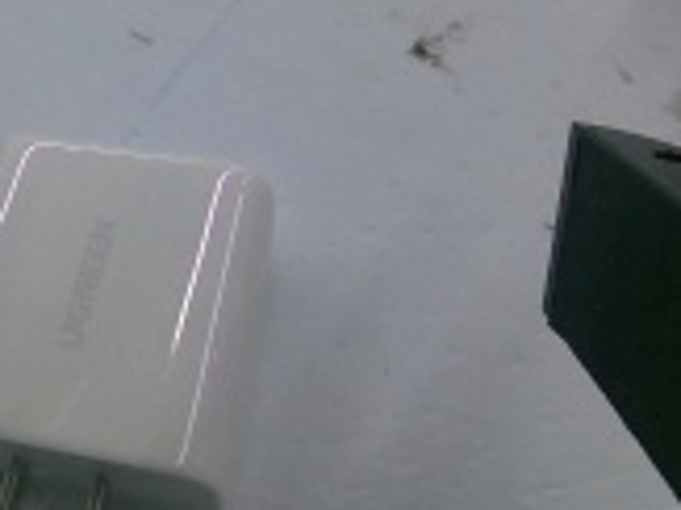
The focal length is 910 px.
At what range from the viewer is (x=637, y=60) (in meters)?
0.188

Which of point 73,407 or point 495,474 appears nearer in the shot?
point 73,407

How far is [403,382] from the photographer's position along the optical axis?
0.516ft

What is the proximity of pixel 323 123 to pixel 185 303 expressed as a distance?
59 millimetres

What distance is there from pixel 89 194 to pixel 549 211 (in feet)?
0.274

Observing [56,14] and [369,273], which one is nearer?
[369,273]

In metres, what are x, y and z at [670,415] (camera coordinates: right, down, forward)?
(0.030, 0.015, 0.092)

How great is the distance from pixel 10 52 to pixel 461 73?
0.305ft

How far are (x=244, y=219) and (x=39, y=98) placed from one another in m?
0.064

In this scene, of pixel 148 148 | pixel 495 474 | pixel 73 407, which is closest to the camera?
pixel 73 407

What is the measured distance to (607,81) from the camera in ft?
0.609

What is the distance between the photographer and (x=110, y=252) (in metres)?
0.135

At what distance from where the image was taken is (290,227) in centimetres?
16.8

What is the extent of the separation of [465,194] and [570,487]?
0.053 meters

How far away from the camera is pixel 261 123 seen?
177 millimetres

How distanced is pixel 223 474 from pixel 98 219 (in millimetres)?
42

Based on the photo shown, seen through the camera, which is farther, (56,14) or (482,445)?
(56,14)

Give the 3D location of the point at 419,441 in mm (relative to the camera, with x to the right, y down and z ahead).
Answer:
(12, 30, 153)

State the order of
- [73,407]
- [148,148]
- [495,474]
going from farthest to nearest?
[148,148] → [495,474] → [73,407]

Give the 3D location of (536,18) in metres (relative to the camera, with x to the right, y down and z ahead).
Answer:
(0.039, -0.049, 0.191)

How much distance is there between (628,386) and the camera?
0.322 ft

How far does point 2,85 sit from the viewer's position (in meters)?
0.177

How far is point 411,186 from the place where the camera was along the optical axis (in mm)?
173
